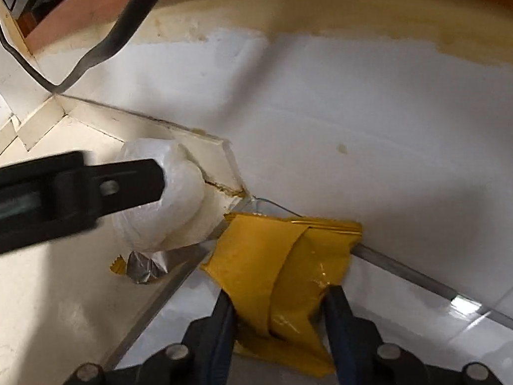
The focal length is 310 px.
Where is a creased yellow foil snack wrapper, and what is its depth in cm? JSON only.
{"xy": [275, 268], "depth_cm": 10.4}
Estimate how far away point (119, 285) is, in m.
0.149
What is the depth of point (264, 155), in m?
0.126
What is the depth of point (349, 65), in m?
0.069
